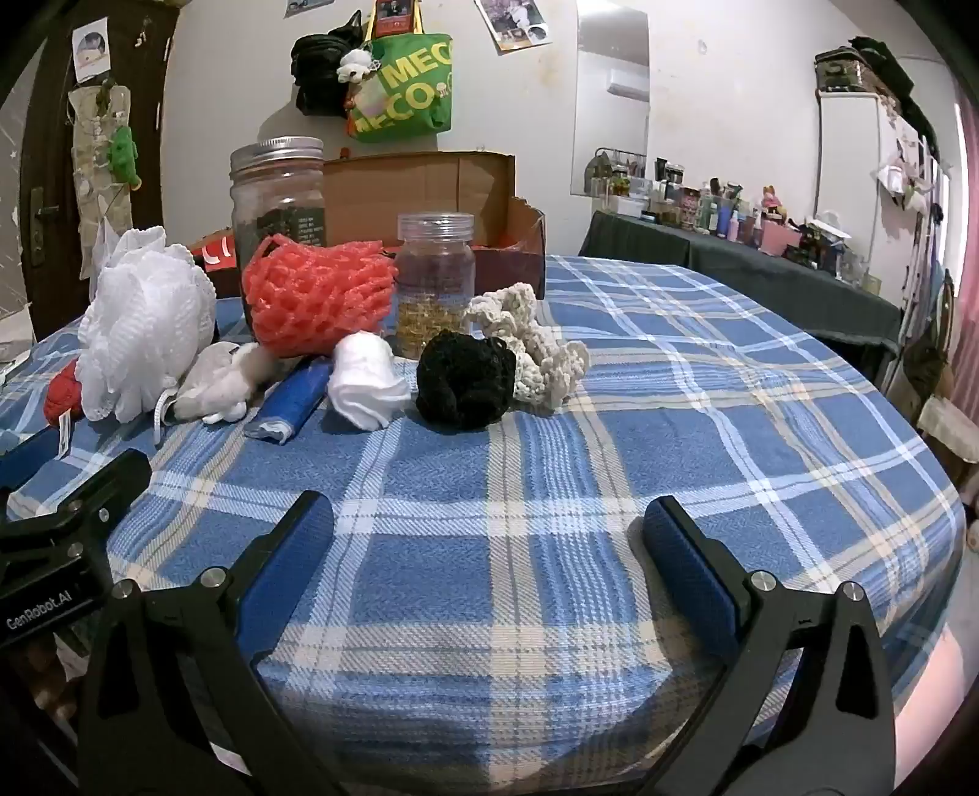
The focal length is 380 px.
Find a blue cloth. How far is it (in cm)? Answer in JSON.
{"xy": [477, 634], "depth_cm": 7.7}
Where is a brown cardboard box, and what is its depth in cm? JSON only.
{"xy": [365, 191], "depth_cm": 46.6}
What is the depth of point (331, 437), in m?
0.14
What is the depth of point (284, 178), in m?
0.15
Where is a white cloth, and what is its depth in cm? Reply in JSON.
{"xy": [365, 390], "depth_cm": 14.0}
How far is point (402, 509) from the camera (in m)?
0.11
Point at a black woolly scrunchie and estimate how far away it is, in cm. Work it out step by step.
Location: (467, 377)
Edge pixels: (416, 374), (513, 389)
Span in the image = √((513 - 416)² + (389 - 374)²) = 98 px
True span ≈ 3.9 cm
Depth = focal length · true span / span in the image = 380 · 3.9 / 98 = 15.1 cm
